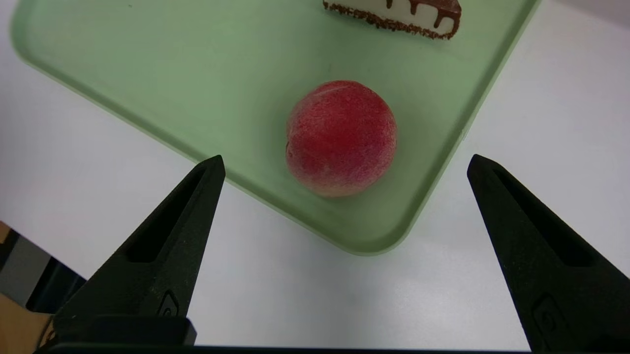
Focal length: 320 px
Q: What distance separates the peach from the camera (centimeters)?
A: 17.0
Q: The surface at (312, 298): less than 30 cm from camera? (yes/no)
A: yes
